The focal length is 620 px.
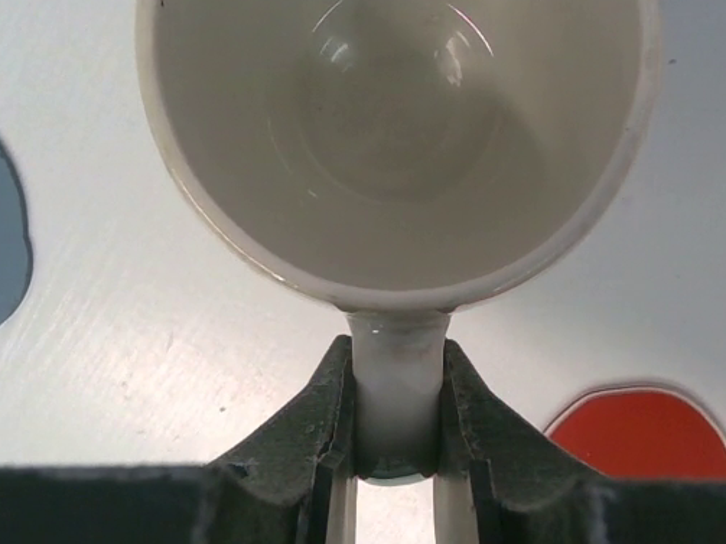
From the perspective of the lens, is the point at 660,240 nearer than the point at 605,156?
No

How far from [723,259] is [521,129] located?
117mm

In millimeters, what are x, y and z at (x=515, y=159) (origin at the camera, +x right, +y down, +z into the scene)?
(32, -23, 128)

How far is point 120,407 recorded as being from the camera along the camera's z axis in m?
0.227

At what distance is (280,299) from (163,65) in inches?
5.01

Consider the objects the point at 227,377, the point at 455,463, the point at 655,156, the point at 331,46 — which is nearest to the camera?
the point at 455,463

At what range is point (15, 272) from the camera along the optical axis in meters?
0.222

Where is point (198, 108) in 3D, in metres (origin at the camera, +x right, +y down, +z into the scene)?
(-0.027, -0.027, 0.104)

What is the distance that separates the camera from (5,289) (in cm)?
22.4

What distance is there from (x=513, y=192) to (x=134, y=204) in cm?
14.3

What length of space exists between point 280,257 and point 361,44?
6.8 centimetres

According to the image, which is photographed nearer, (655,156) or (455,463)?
(455,463)

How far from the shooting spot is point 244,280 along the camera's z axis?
0.217 m

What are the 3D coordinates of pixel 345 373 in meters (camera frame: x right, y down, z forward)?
(-0.003, 0.019, 0.116)

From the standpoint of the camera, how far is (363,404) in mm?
110

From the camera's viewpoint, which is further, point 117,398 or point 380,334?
point 117,398

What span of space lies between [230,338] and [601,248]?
0.130 m

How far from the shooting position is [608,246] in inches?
8.02

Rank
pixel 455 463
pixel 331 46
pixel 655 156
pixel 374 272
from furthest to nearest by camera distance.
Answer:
1. pixel 655 156
2. pixel 331 46
3. pixel 374 272
4. pixel 455 463

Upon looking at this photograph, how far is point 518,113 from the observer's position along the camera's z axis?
0.130 meters

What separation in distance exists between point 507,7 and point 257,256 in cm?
7.2

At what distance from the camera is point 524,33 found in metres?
0.122

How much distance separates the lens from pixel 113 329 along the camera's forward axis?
0.732 ft
